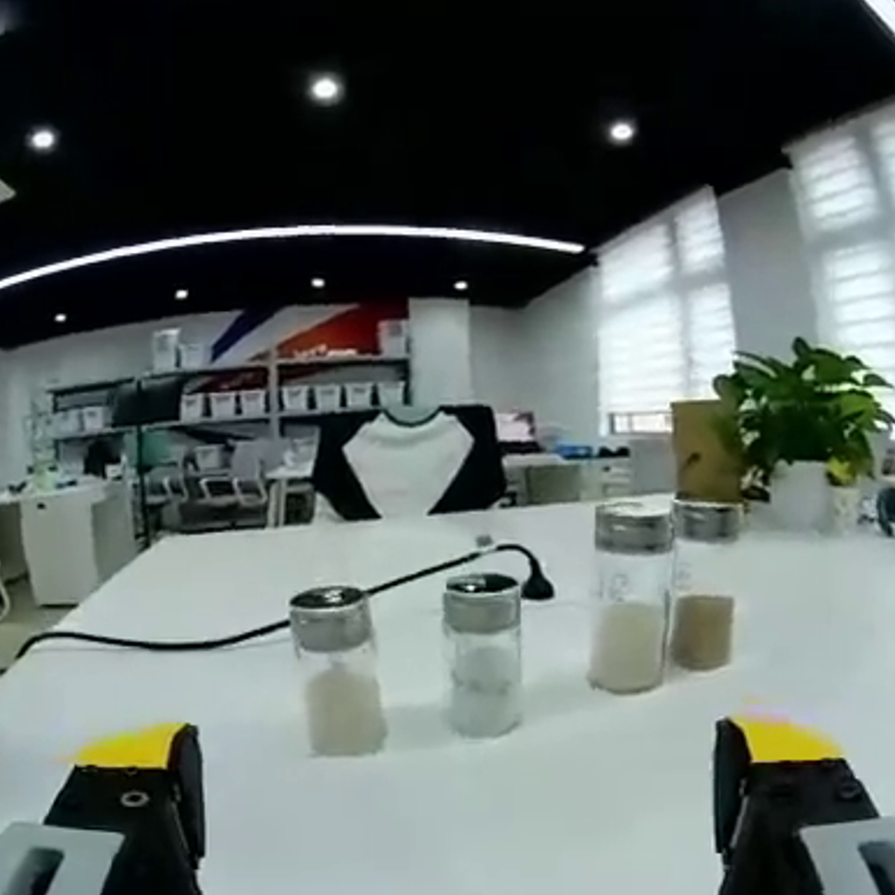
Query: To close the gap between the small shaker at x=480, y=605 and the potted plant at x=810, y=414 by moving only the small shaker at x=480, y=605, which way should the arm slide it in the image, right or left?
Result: right
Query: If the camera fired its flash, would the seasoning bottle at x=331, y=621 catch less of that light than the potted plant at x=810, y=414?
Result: no
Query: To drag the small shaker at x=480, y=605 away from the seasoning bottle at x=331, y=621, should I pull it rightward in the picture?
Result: yes
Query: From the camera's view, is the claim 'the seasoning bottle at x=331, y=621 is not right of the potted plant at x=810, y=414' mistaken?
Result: no
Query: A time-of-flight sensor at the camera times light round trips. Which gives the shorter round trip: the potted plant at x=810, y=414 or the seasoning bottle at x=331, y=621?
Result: the seasoning bottle
